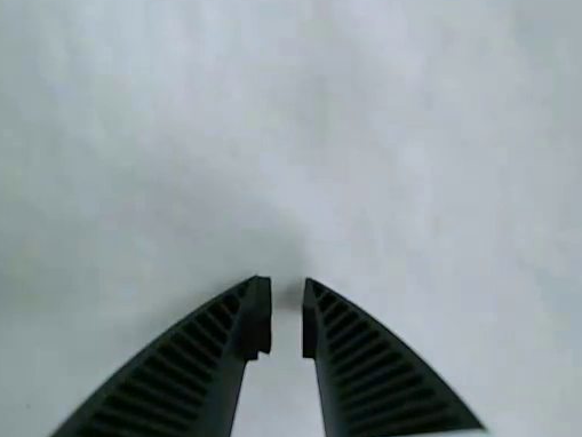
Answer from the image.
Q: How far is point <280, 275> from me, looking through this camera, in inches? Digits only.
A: 5.0
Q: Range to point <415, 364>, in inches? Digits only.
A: 3.7
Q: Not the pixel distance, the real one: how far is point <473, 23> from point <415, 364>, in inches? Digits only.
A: 2.8
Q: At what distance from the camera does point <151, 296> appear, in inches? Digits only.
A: 5.1
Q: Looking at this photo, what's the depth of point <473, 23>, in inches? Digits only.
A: 4.3
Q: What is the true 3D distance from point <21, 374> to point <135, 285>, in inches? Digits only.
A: 1.6
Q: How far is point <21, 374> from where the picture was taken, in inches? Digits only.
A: 5.4
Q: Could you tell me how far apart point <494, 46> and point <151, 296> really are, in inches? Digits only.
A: 3.9
